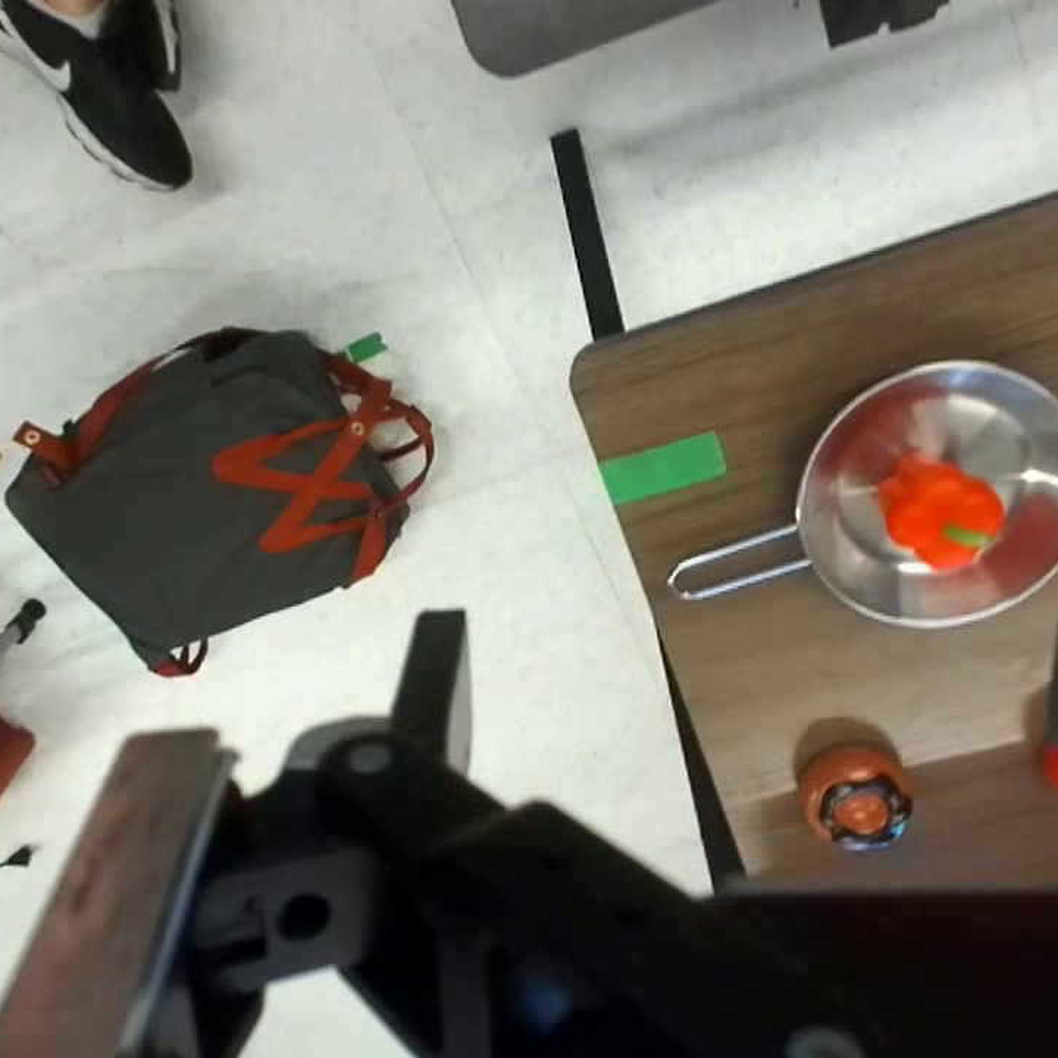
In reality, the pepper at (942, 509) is 56 mm wide.
